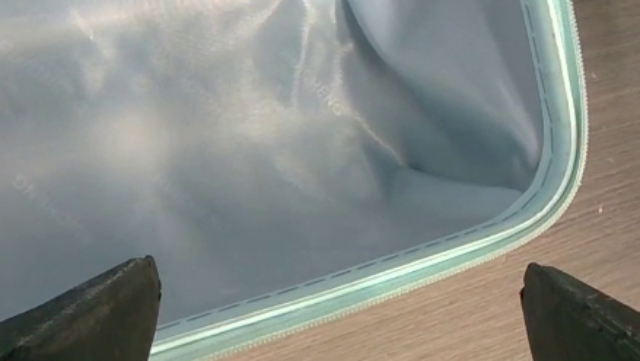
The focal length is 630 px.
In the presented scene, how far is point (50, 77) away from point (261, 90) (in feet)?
0.315

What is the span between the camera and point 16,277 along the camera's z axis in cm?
29.4

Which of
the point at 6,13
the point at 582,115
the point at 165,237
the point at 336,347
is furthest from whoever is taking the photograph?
the point at 336,347

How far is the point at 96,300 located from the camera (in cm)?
11.5

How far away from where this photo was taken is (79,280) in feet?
0.987

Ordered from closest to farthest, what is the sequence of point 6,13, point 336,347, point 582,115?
point 582,115 → point 6,13 → point 336,347

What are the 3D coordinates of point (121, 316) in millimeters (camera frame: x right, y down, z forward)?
(-39, 27, 126)

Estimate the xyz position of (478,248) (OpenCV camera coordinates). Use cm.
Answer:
(6.1, 2.6, 23.7)

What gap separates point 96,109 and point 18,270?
0.270 feet

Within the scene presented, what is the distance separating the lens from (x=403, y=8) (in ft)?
0.964

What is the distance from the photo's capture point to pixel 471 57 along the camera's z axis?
28.0cm

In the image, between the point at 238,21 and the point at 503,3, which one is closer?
the point at 503,3

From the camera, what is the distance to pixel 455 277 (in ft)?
1.215

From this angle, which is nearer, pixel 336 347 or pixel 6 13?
pixel 6 13

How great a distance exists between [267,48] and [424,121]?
0.086 metres

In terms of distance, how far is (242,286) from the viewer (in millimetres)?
322

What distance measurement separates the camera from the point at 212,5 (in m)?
0.300

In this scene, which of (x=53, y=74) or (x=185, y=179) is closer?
(x=53, y=74)

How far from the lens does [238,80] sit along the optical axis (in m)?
0.311

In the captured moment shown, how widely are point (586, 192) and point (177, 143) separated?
257 millimetres

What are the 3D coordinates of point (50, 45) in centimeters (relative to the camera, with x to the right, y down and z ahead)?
(-12.0, -6.0, 28.6)

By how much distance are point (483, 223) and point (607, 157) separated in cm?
19.6
